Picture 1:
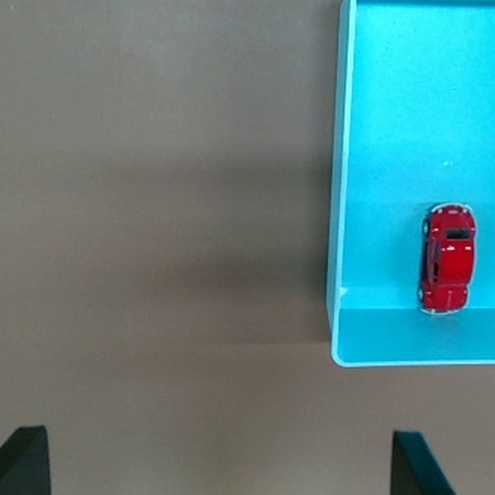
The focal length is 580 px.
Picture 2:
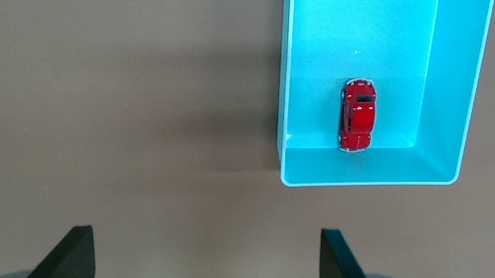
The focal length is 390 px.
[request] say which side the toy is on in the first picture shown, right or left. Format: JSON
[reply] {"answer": "right"}
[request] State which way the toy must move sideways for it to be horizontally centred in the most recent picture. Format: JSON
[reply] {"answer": "left"}
